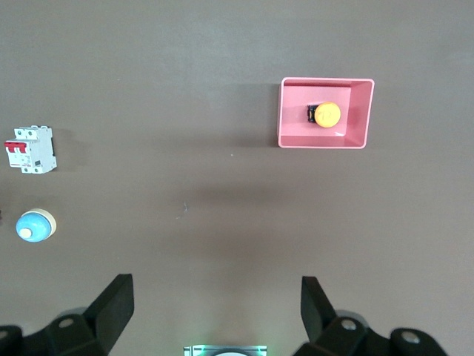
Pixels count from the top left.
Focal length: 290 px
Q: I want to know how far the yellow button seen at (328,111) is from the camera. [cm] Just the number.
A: 43.7
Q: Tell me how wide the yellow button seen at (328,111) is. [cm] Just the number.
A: 3.9
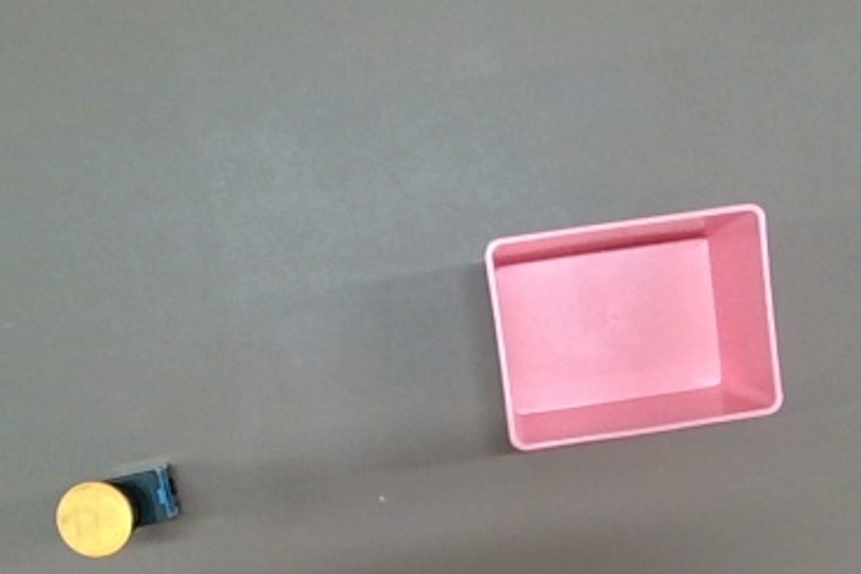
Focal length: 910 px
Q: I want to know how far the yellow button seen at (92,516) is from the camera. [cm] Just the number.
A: 45.5
